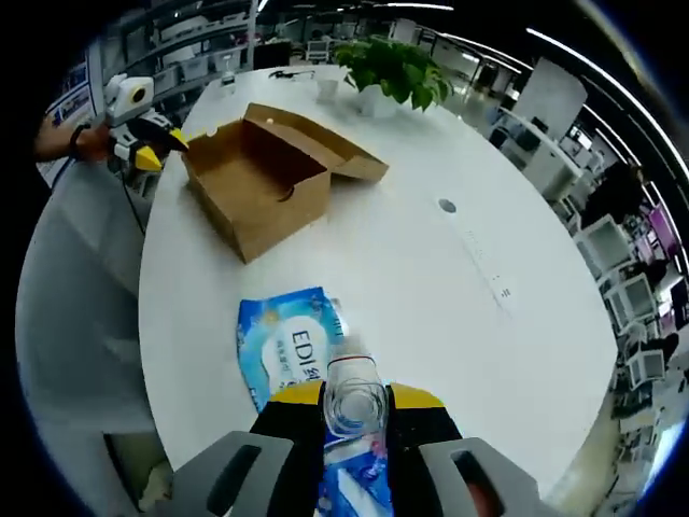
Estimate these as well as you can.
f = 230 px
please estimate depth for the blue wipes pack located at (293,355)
218 millimetres
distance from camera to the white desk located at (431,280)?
337 millimetres
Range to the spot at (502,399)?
261 millimetres
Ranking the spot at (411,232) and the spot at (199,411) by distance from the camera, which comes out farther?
the spot at (411,232)
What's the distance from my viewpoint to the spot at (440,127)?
689 millimetres
